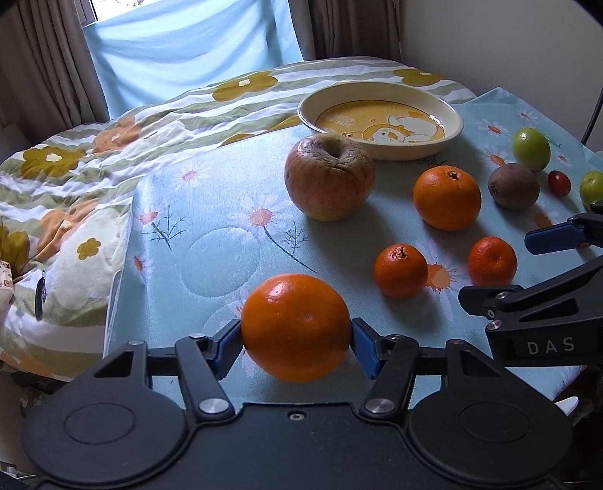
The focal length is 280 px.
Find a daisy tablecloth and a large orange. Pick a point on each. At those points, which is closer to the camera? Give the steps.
Daisy tablecloth: pixel (210, 241), depth: about 23.9 cm
Large orange: pixel (296, 327), depth: about 12.5 cm
Comparison: 12.5 < 23.9
Answer: large orange
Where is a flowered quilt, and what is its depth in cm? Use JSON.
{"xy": [75, 169], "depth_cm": 77.2}
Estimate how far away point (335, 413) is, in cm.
6.0
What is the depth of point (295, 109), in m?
0.778
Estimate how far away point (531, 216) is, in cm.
20.6
